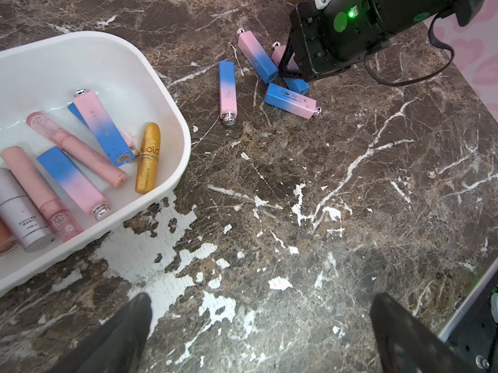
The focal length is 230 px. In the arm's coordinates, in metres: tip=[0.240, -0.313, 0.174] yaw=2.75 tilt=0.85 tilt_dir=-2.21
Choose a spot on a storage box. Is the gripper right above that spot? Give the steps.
Storage box: pixel (46, 60)
Spot straight below the gripper: (222, 277)
Offset right in the image ≈ -0.175 m
Offset up in the image ≈ 0.179 m
Image right, in the arm's axes = (cos(yaw), sin(yaw)) = (cos(2.75), sin(2.75)) = (-0.924, 0.382)
Image up, in the arm's axes = (-sin(yaw), cos(yaw)) = (-0.382, -0.924)
Move = offset right × image right + offset up × image up = -0.175 × (-0.924, 0.382) + 0.179 × (-0.382, -0.924) = (0.093, -0.232) m
New position = tip + move = (0.240, -0.313) + (0.093, -0.232) = (0.333, -0.545) m
Distance to move = √(0.093² + (-0.232)²) = 0.250 m
Lined up (within 0.02 m)? 0.250 ≥ 0.02, so no
